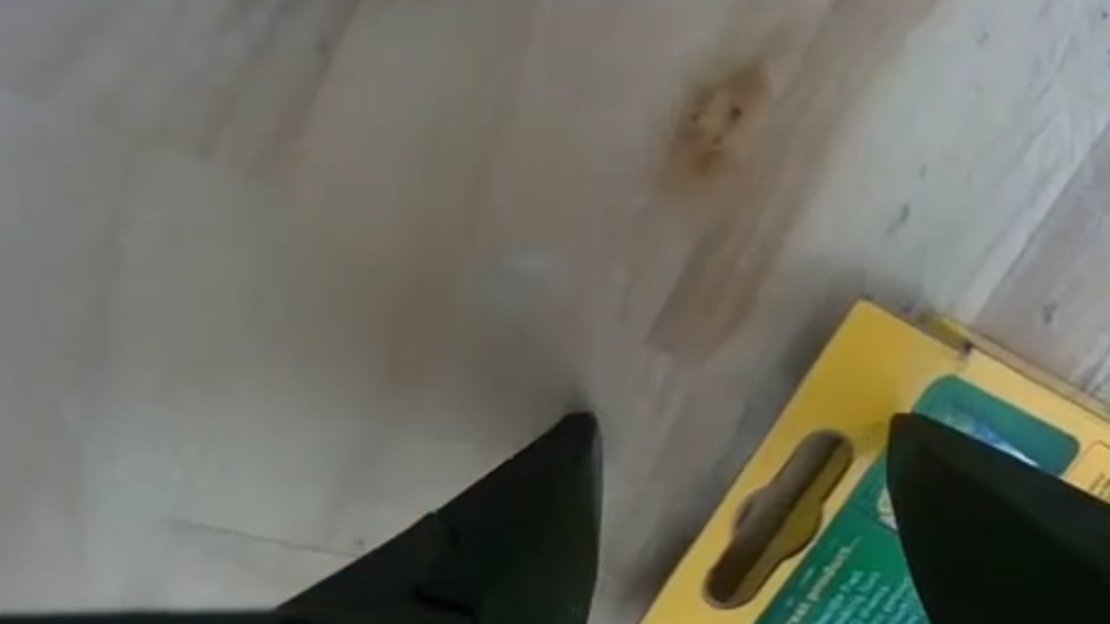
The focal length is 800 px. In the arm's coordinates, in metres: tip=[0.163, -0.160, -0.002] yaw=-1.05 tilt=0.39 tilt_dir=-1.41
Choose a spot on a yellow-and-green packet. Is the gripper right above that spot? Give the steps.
Yellow-and-green packet: pixel (838, 608)
Going straight down, the gripper lands at: (750, 438)
Offset right in the image ≈ 0.013 m
Offset up in the image ≈ -0.030 m
Image right, in the arm's axes = (cos(yaw), sin(yaw)) = (cos(-1.05), sin(-1.05)) = (0.498, -0.867)
Image up, in the arm's axes = (-sin(yaw), cos(yaw)) = (0.867, 0.498)
Move = offset right × image right + offset up × image up = 0.013 × (0.498, -0.867) + (-0.030) × (0.867, 0.498) = (-0.020, -0.026) m
New position = tip + move = (0.163, -0.160) + (-0.020, -0.026) = (0.143, -0.186) m
Distance to move = √((-0.020)² + (-0.026)²) = 0.033 m
Lined up (within 0.02 m)? 0.033 ≥ 0.02, so no
